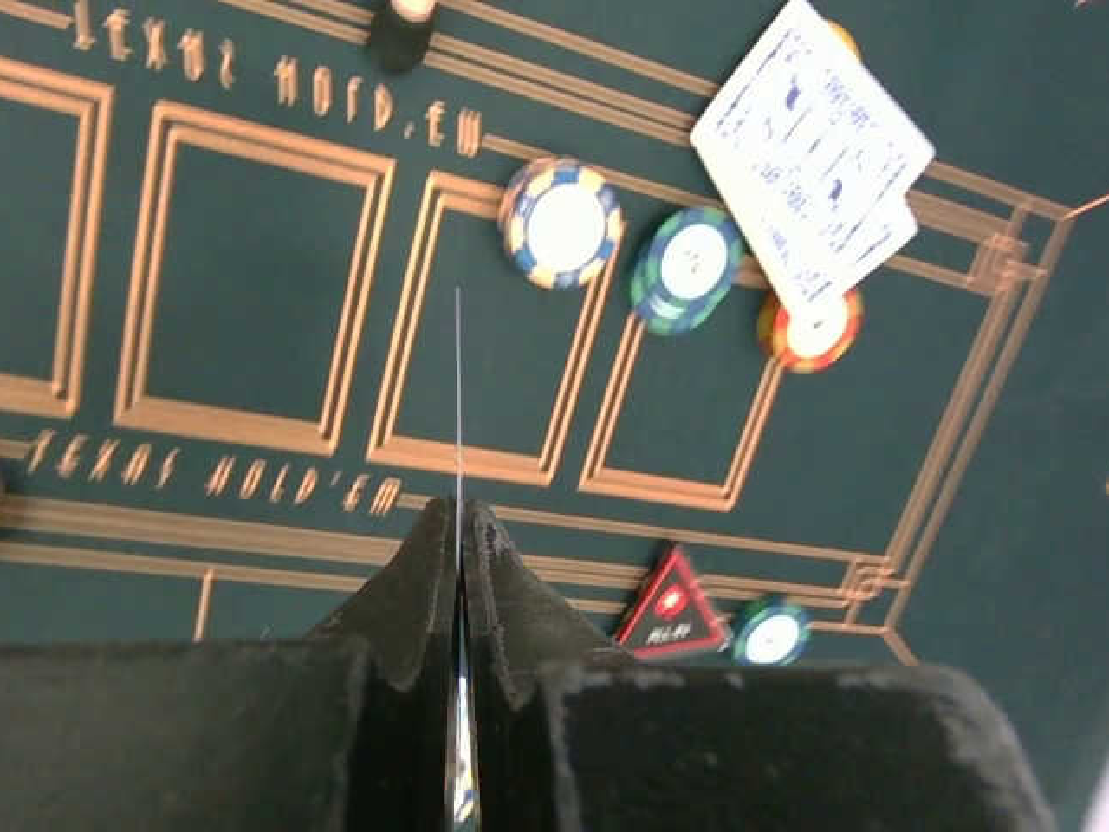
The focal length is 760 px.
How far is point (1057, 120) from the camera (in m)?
0.32
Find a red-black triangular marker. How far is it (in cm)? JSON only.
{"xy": [676, 624], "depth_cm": 34.7}
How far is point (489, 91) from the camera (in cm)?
26.2
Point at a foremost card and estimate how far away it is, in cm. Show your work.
Pixel: (813, 148)
Endpoints: (737, 217), (884, 90)
Apparent size = √((884 - 737)² + (217 - 90)²) = 194 px
Actual size ≈ 7.8 cm
Depth = focal length × actual size / apparent size = 760 × 7.8 / 194 = 30.6 cm
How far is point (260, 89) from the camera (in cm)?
24.3
